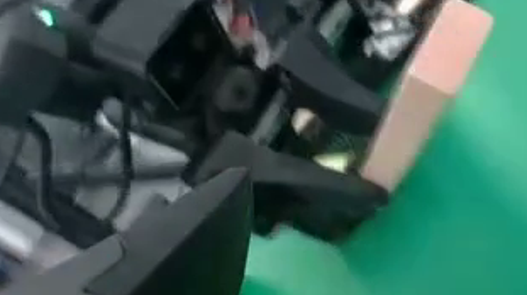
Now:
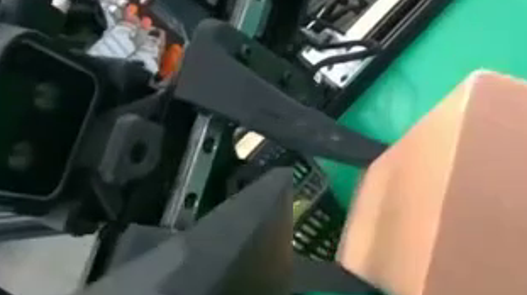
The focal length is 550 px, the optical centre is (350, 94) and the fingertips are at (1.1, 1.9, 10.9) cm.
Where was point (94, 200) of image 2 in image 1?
[203, 121]
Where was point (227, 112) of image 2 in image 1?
[305, 79]
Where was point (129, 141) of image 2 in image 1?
[237, 85]
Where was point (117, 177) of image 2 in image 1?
[224, 106]
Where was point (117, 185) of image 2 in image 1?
[223, 112]
